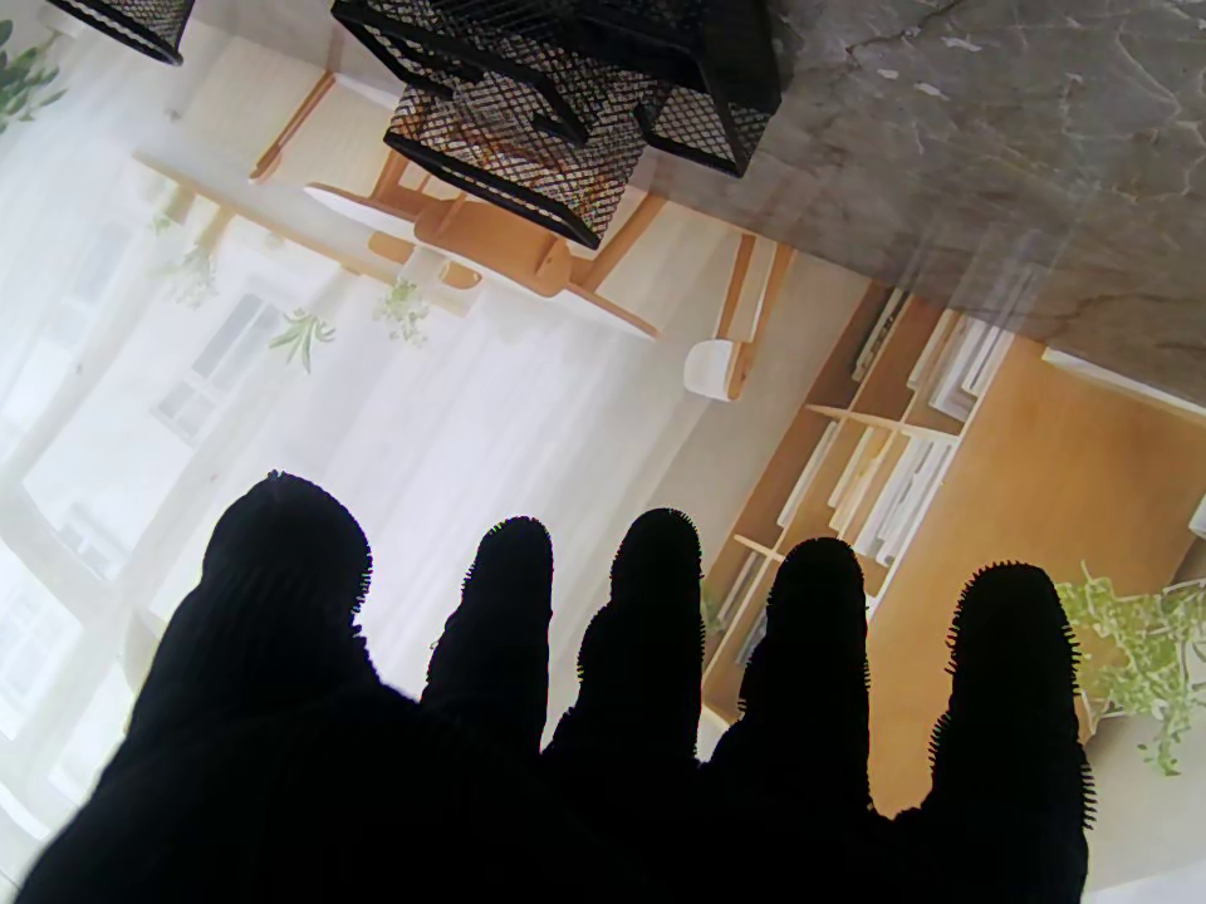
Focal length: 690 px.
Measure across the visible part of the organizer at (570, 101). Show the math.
True size ≈ 17.3 cm
Edge pixels: (390, 124), (766, 124)
Size in the image = 766 - 390 = 376 px
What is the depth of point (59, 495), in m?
0.66
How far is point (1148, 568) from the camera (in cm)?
45.1
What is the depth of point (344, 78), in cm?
70.8
